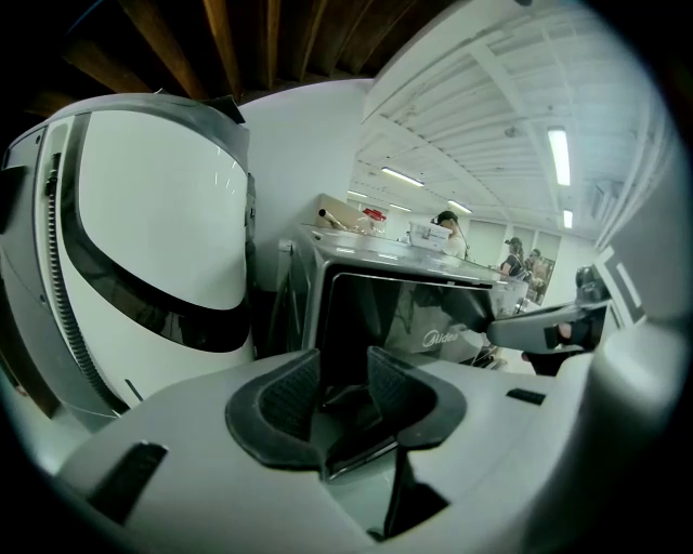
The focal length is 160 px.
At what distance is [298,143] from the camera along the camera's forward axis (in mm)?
1119

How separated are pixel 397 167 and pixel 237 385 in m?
4.334

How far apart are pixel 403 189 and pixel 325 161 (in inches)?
153.86

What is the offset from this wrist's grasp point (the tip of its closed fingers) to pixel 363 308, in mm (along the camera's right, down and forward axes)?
(4, -29, 1)

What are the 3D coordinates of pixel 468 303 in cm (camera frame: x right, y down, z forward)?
(11.8, 2.8, 13.4)

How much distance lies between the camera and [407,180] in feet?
11.132

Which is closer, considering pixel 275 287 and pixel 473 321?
pixel 473 321

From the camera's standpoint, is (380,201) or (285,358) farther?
(380,201)

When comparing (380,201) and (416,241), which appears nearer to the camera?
(416,241)

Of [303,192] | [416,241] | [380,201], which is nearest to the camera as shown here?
[416,241]

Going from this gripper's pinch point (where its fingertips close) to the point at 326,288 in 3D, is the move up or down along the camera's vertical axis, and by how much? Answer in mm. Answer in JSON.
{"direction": "up", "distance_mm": 44}

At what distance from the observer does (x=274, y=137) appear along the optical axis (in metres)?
1.010

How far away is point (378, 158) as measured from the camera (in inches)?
123.56

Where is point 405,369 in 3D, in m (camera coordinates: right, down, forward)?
(0.032, 0.050, 0.076)

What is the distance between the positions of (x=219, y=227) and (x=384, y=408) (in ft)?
1.054

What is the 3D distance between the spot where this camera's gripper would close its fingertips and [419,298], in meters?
0.061

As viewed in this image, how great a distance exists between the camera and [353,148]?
1396 mm

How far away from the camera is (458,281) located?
130mm

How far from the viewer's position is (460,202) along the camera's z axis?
4.262 m

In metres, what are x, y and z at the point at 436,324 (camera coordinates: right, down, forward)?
(0.079, 0.043, 0.128)

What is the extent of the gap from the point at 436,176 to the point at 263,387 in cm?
454.9

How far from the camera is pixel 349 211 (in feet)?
4.537

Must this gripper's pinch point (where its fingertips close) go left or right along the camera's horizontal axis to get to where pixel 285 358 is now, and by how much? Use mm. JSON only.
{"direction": "left", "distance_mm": 46}

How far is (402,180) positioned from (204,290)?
4.720 meters

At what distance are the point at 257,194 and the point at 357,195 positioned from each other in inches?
176.01

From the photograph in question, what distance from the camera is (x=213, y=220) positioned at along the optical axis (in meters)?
0.213

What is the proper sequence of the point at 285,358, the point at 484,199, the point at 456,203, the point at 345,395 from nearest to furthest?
1. the point at 285,358
2. the point at 345,395
3. the point at 484,199
4. the point at 456,203
